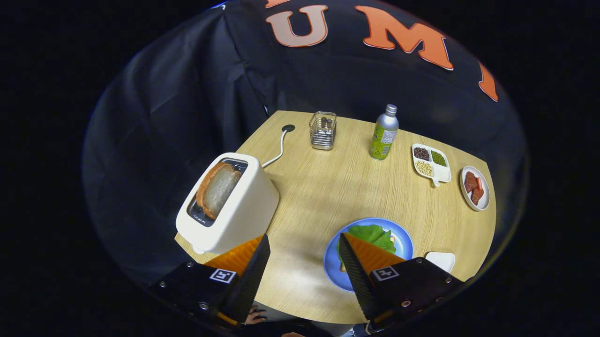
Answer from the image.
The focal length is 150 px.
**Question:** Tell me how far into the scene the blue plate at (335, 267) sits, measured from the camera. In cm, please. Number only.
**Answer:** 26.8

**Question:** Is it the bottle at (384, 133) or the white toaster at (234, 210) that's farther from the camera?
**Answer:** bottle

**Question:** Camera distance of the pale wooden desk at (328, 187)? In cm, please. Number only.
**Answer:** 42.3

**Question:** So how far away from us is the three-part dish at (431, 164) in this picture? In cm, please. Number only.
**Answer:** 39.3

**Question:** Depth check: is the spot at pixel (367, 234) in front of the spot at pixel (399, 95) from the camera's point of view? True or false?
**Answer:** true

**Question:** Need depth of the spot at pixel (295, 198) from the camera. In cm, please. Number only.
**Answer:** 41.4

